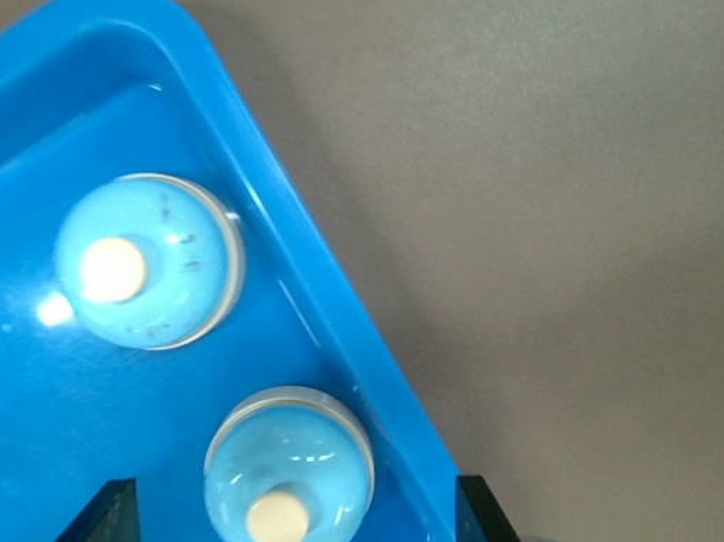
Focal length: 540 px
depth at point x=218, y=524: 172 millimeters.
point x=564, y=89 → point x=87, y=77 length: 168 millimeters.
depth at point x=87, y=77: 180 millimeters.
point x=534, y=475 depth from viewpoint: 213 millimeters.
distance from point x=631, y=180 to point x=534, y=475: 118 millimeters.
